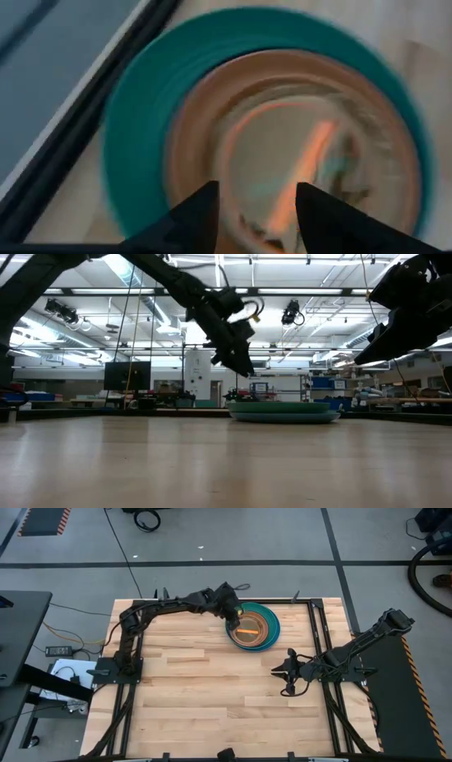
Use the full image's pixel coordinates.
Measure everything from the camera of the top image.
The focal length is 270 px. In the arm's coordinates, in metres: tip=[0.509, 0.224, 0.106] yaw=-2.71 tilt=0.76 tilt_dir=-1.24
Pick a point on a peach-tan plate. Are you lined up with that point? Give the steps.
Peach-tan plate: pixel (189, 123)
Where the gripper would land if lowered vertically: (244, 222)
Offset right in the image ≈ -0.038 m
Offset up in the image ≈ 0.057 m
Image right, in the arm's axes = (cos(yaw), sin(yaw)) = (cos(-2.71), sin(-2.71)) = (-0.908, -0.418)
Image up, in the arm's axes = (-sin(yaw), cos(yaw)) = (0.418, -0.908)
Move = offset right * image right + offset up * image up = -0.038 * (-0.908, -0.418) + 0.057 * (0.418, -0.908) = (0.058, -0.036) m
New position = tip + move = (0.509, 0.224) + (0.058, -0.036) = (0.567, 0.188) m
Distance to move = sqrt(0.058^2 + (-0.036)^2) = 0.068 m
Lined up (within 0.02 m)? 0.068 >= 0.02, so no
